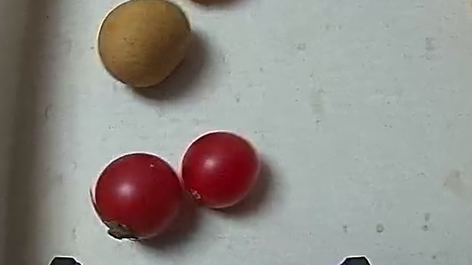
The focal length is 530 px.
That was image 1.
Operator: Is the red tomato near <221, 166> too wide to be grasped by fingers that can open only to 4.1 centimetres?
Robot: no
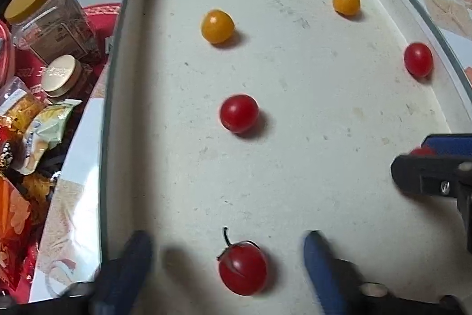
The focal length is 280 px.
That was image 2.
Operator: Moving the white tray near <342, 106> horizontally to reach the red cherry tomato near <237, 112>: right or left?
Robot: left
